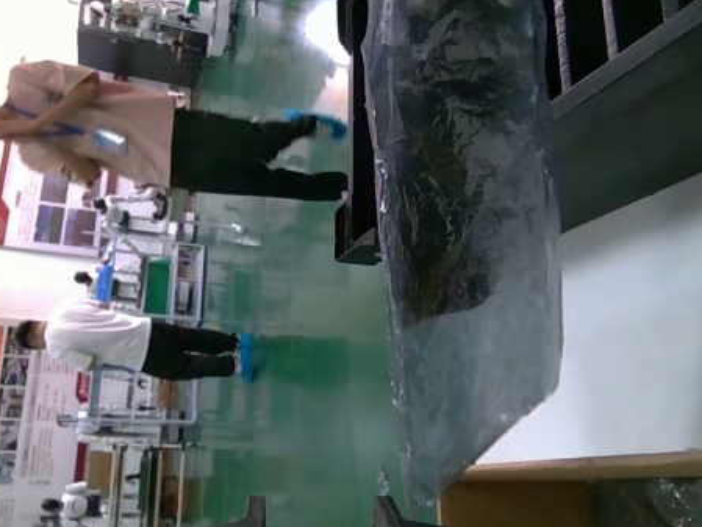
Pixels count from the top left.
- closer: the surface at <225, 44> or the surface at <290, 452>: the surface at <290, 452>
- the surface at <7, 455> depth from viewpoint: 5.53 m
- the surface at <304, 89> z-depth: 3.94 m
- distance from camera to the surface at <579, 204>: 0.51 m
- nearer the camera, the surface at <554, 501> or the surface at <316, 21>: the surface at <554, 501>
